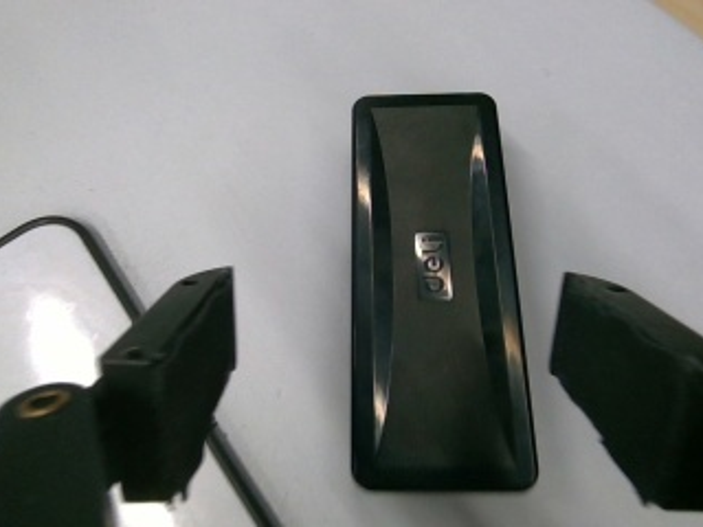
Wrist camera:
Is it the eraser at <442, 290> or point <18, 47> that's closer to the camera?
the eraser at <442, 290>
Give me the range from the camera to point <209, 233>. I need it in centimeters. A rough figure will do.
18 centimeters
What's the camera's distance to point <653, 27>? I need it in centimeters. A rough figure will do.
20 centimeters
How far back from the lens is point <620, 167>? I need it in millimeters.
177 millimeters
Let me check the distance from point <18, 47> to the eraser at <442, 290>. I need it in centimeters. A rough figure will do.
22 centimeters
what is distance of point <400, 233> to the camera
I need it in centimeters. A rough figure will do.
14 centimeters
